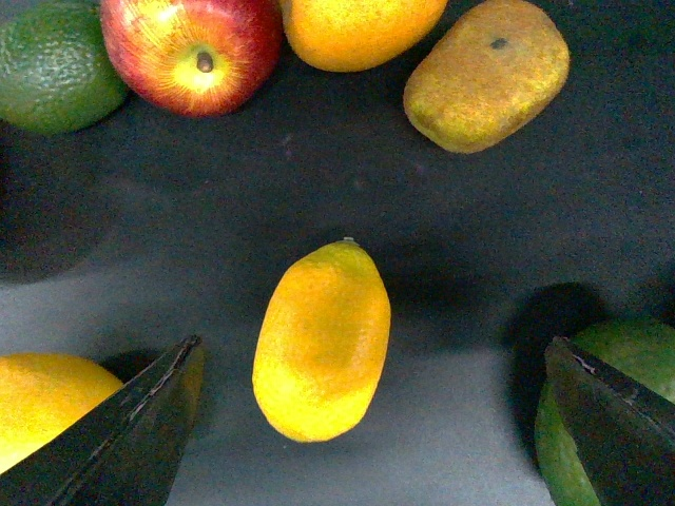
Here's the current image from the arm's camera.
After an up-down flip of the picture, where would the lemon sit relative to the yellow-brown fruit at column 484, row 73: left or right?
Answer:
left
To make the dark green fruit at column 59, row 63's bounding box enclose the yellow-brown fruit at column 484, row 73 as well, do you extend it on the right or left side?
Answer:
right
Is a leftward sweep from the image centre the one that risks meeting the red apple?
Answer:
yes
Imagine a barrier running down the right edge of the frame. Which would be nearer to it sideways, the red apple or the dark green fruit at column 59, row 63?
Answer:
the red apple
